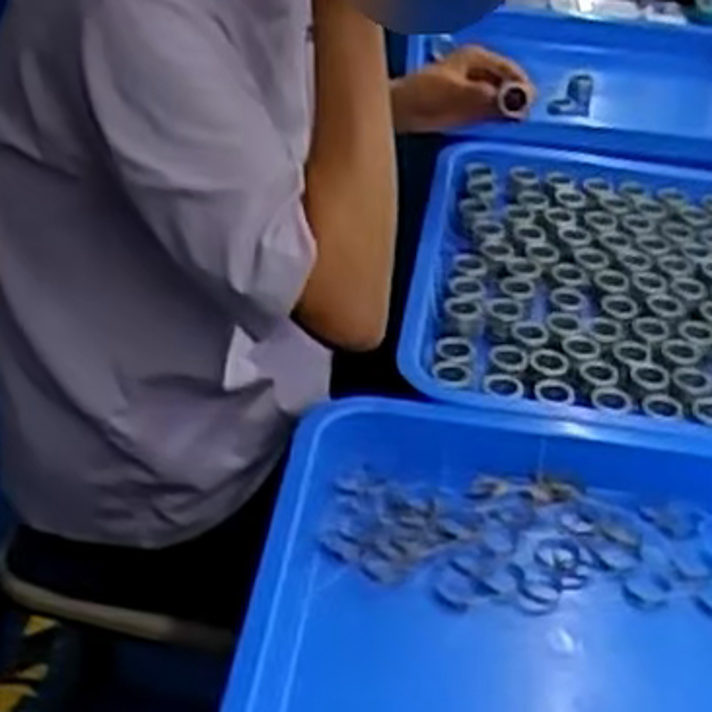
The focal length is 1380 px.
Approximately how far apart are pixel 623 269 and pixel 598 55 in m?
0.443

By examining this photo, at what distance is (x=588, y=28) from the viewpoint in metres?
1.378

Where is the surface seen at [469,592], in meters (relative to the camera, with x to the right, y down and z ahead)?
(0.060, 0.124, 0.737)

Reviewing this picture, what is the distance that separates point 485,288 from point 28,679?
826mm

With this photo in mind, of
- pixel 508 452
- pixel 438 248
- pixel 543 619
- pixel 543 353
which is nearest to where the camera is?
pixel 543 619

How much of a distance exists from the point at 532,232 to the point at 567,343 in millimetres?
135

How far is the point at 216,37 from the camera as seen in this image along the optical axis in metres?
0.857

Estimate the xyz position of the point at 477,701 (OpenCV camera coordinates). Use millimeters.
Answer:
(59, 166, 678)

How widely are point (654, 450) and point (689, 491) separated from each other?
33mm

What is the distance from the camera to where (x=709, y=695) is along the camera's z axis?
0.688m

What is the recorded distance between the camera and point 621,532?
780 millimetres

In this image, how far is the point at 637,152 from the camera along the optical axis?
1169mm

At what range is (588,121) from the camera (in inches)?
46.30

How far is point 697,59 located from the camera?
133.9cm

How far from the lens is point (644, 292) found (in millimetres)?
952

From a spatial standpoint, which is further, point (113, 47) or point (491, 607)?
point (113, 47)

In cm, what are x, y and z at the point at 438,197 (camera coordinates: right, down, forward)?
(6.2, -11.8, 102.1)

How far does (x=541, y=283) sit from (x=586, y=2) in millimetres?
637

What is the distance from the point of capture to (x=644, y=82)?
1.337 metres

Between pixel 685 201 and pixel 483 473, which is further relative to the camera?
pixel 685 201

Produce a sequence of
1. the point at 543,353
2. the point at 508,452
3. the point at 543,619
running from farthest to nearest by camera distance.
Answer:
1. the point at 543,353
2. the point at 508,452
3. the point at 543,619

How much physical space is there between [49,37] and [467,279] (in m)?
0.318

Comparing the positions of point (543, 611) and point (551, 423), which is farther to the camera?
point (551, 423)
